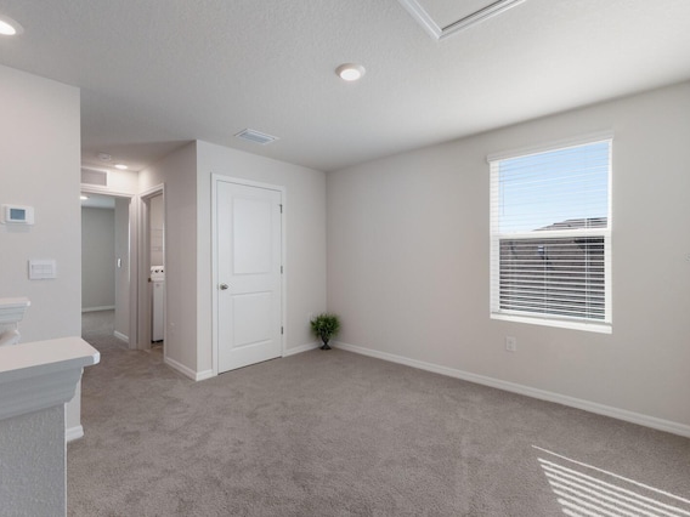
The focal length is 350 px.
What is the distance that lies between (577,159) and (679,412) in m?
1.96

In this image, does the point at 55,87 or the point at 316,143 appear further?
the point at 316,143

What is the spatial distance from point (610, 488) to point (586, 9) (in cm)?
248

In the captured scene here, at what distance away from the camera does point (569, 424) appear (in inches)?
102

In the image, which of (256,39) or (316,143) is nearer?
(256,39)

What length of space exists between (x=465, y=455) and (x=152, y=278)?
471cm

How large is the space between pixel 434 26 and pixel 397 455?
2.47m

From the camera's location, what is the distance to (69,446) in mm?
2270

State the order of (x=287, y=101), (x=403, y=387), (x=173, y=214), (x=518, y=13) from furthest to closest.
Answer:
1. (x=173, y=214)
2. (x=403, y=387)
3. (x=287, y=101)
4. (x=518, y=13)

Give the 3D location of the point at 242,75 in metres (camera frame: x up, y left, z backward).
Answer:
(1.21, 0.68, -2.31)

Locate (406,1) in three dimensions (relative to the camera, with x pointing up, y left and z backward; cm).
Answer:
(120, -29, -165)

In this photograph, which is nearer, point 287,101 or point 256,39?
point 256,39

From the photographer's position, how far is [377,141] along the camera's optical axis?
3594mm

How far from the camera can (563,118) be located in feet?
9.55

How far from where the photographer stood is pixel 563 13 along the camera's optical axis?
68.8 inches

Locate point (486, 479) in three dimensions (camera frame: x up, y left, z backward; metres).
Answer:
(-1.23, -0.79, -1.96)

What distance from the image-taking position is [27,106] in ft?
7.42

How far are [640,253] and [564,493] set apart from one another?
5.82 ft

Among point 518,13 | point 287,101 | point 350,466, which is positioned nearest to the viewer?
point 518,13

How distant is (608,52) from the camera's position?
2072 mm

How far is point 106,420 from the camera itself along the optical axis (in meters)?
2.64

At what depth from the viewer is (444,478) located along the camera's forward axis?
196 cm

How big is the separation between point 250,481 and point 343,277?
9.71 feet
